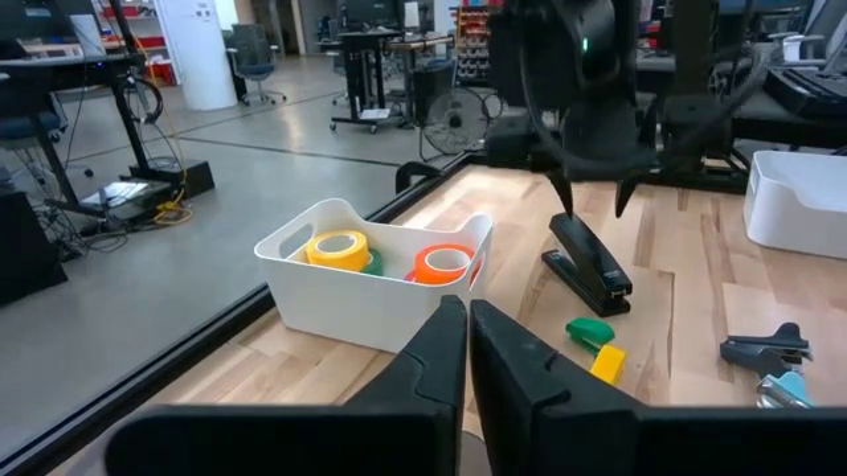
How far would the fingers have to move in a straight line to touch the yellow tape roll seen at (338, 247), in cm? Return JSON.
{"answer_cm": 35.4}

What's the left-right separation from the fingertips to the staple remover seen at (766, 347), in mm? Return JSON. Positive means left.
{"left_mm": -255}

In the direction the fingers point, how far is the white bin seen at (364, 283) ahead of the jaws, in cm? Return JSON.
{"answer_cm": 20.7}

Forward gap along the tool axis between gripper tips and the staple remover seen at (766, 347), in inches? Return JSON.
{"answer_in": 7.4}

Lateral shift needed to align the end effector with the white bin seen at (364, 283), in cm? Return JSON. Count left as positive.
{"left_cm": 6.0}

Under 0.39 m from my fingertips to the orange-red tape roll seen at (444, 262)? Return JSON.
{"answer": true}

